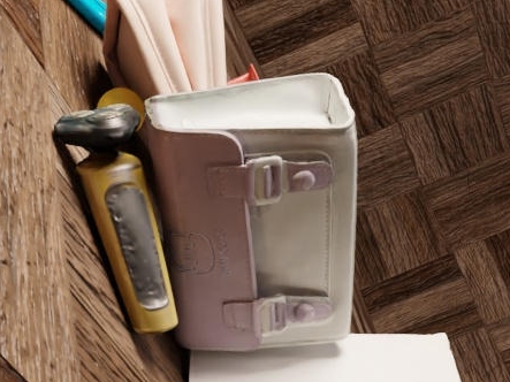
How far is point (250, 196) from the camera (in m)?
0.734
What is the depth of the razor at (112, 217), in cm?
72.8
